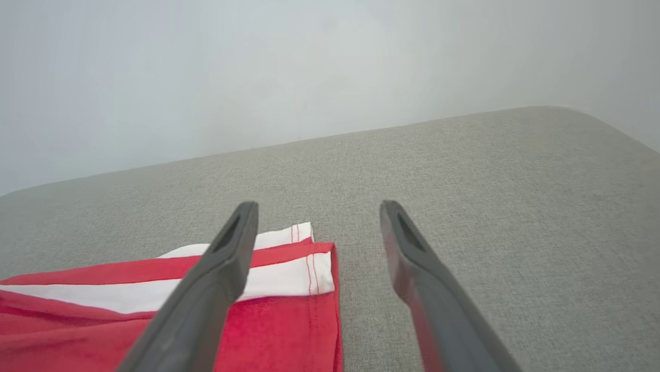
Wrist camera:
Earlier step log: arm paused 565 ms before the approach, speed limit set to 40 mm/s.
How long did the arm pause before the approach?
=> The arm paused for 565 ms before the approach.
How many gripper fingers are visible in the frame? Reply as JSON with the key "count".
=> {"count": 2}
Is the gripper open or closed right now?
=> Open, fingers apart
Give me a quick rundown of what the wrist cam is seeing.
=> A red and white piece of fabric lies on a grey textured surface at the lower left, with a plain pale background behind. Two dark grey gripper fingers reach in from the bottom edge.
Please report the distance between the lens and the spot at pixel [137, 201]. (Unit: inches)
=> 14.4 inches.
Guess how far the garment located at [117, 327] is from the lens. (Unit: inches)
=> 7.7 inches.
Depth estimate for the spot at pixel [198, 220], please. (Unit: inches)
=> 12.2 inches.
